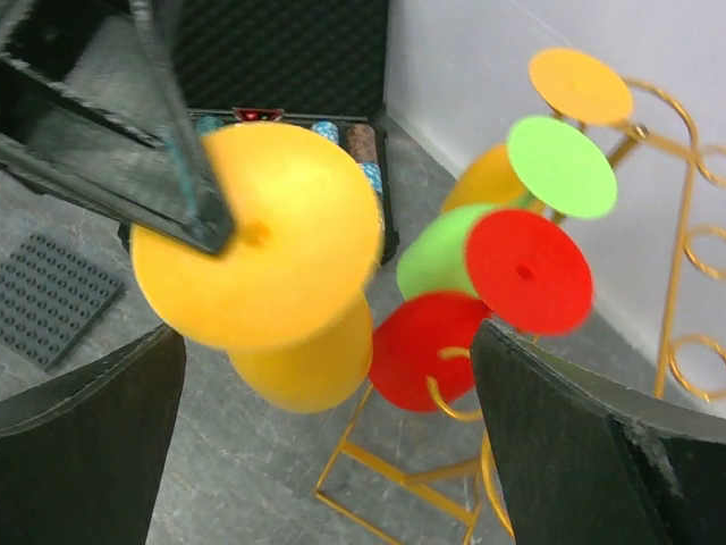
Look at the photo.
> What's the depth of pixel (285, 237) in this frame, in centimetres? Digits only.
14.7
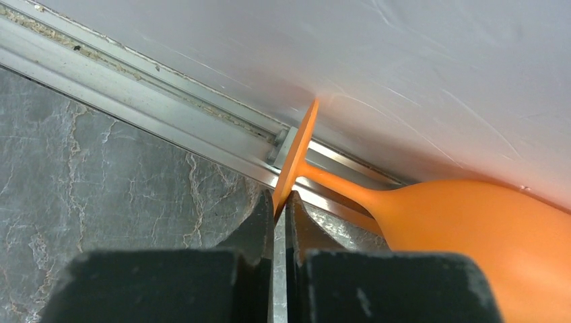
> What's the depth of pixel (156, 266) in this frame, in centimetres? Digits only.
3.3
